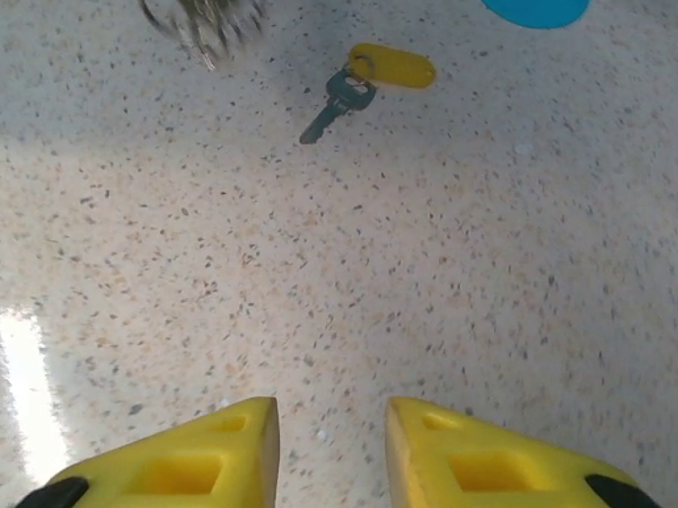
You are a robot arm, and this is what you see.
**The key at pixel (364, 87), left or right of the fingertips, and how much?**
Right 1.9 cm

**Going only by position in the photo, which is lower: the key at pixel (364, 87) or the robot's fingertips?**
The robot's fingertips

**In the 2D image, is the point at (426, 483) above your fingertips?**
No

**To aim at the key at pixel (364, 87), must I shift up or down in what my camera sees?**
Up

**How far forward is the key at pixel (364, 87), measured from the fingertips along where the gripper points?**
21.5 cm

